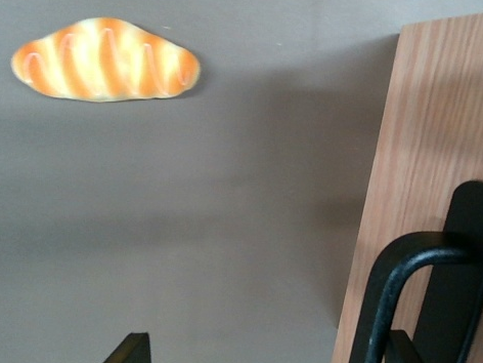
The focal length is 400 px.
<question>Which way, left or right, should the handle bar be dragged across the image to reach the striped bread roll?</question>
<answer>left</answer>
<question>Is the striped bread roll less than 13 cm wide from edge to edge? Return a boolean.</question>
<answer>true</answer>
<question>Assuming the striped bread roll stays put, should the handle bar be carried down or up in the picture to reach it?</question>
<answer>up</answer>
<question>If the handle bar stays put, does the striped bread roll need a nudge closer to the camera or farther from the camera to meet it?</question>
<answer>closer</answer>
